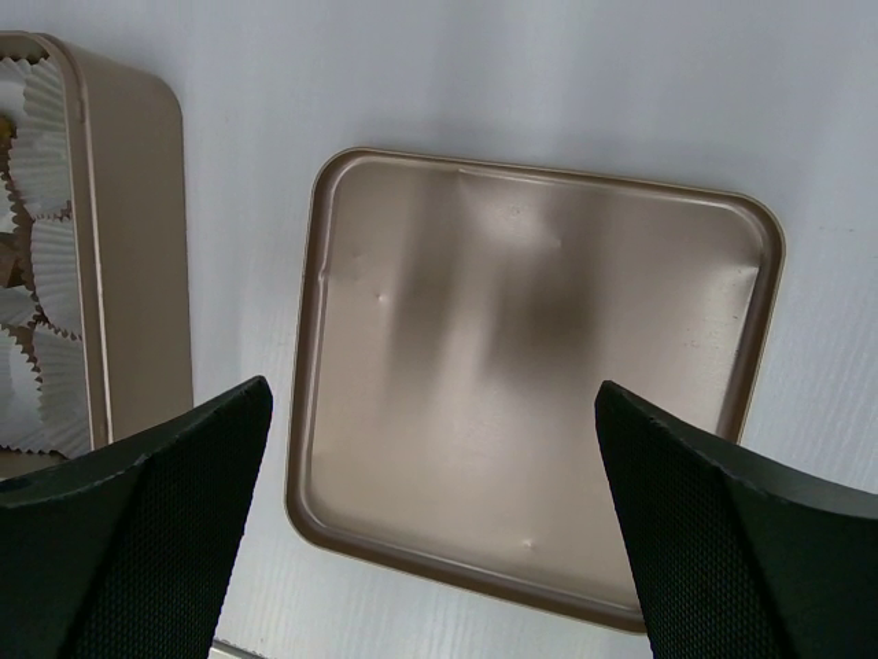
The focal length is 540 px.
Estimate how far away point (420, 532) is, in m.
0.253
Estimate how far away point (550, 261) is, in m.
0.219
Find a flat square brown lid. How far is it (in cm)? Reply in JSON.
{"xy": [535, 371], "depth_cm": 22.8}
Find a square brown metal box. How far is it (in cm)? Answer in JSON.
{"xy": [131, 247], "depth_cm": 22.3}
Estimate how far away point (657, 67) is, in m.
0.200
